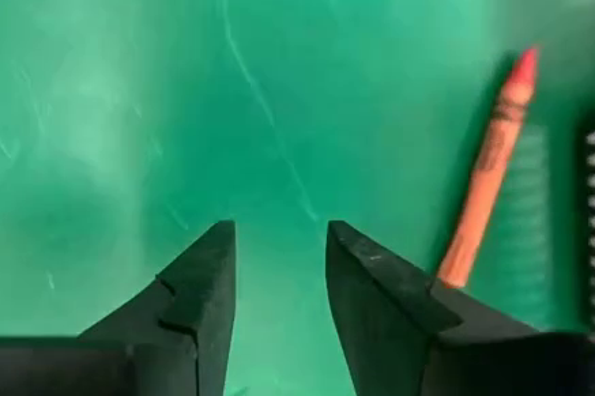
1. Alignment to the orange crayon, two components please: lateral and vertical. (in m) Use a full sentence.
Aligning the claw with the orange crayon in the tool frame takes 0.073 metres right and 0.030 metres up.
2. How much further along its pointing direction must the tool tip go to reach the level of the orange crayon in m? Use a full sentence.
The approach depth from the fingertips to the orange crayon is about 0.040 metres.
